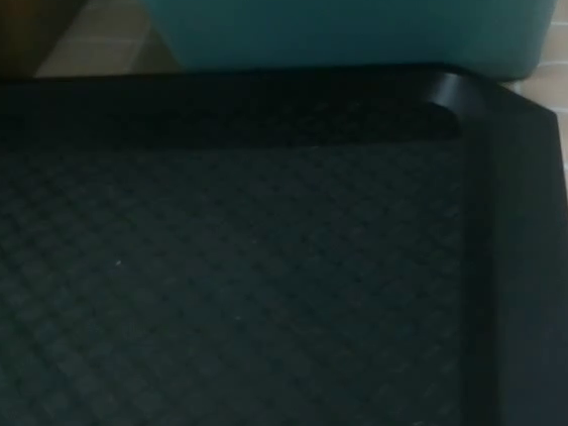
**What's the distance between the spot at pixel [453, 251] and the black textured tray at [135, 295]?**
11.2 centimeters

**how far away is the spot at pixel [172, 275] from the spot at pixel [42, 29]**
17.9 centimeters

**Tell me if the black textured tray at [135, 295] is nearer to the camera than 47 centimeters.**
yes

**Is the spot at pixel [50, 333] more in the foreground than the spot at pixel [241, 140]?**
yes

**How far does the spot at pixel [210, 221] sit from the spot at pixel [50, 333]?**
6.9 centimeters

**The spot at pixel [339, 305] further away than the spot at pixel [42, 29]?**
no

